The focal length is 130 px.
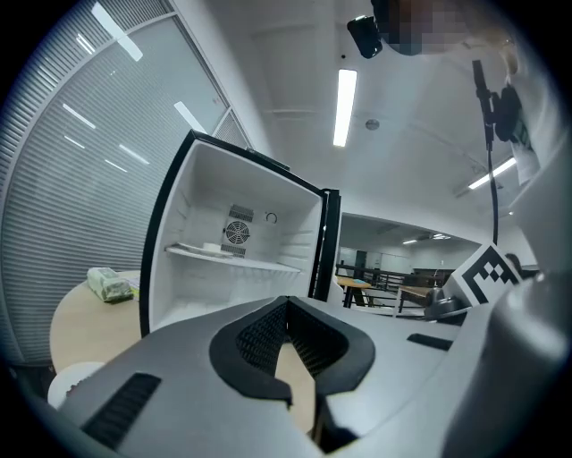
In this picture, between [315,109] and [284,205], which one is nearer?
[284,205]

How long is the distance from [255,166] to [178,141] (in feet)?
3.311

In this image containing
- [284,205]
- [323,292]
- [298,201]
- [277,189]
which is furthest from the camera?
[284,205]

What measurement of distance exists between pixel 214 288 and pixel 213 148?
1.402ft

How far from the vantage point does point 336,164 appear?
111.59 inches

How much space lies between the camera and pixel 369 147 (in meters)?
2.258

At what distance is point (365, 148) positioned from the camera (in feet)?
7.593

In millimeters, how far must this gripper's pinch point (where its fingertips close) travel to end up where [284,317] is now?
22

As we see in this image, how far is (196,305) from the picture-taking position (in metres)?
0.336

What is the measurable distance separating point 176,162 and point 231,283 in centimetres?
41.0

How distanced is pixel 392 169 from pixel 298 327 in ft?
12.342

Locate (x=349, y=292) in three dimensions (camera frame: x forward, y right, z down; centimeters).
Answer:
(226.8, 117.2, 115.4)

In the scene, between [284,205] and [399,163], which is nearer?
[284,205]

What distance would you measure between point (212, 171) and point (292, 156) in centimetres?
308.7

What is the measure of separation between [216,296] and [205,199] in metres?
0.343

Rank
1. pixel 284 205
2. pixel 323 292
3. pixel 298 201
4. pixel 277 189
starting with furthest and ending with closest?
pixel 284 205 → pixel 298 201 → pixel 277 189 → pixel 323 292

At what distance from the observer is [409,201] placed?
2512mm

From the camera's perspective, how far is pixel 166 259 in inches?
9.40

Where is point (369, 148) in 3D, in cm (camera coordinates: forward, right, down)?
(227.5, 171.7, -171.4)

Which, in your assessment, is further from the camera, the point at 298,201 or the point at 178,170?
the point at 298,201

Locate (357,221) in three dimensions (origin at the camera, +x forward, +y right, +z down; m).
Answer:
(3.891, 2.216, -0.302)

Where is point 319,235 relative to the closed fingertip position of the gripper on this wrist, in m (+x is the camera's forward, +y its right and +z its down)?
(0.293, 0.093, -0.040)

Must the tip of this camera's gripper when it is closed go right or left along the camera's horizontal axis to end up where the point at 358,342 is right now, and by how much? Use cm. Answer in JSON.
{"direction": "right", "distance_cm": 2.5}

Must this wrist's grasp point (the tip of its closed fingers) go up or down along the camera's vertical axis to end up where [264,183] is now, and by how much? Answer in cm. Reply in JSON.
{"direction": "up", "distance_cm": 19.1}

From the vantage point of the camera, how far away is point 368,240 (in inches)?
150.82

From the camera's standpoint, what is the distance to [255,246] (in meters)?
0.512

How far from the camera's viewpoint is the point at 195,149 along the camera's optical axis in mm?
239
